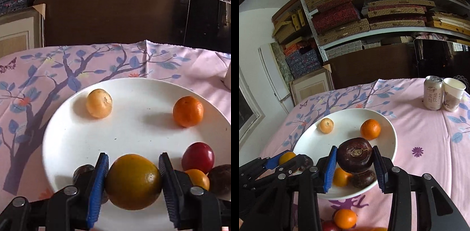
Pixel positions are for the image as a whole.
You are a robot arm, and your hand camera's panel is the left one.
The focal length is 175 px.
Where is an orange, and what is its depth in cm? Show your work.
Location: (188, 110)
Opposite edges: (188, 96), (188, 127)
Size in the image = 127 - 96 = 31 px
True size ~ 4.6 cm
Distance from the camera = focal length * true size / size in the image = 175 * 4.6 / 31 = 26.0 cm
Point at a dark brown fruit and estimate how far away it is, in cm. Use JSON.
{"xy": [223, 179], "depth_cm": 15.7}
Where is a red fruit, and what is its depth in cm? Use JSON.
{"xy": [198, 157], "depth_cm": 17.9}
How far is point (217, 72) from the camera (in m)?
0.427
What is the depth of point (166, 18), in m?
0.941
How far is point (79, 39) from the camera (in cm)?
96.0
